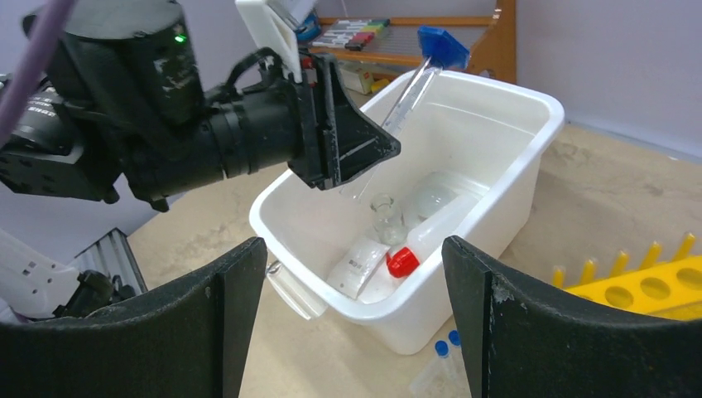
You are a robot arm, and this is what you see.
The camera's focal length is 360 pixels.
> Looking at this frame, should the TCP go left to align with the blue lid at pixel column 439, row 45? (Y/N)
N
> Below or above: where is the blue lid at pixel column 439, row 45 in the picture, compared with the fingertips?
above
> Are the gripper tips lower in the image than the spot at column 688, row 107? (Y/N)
Y
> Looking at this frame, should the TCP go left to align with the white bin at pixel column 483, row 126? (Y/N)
N
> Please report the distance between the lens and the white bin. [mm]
482
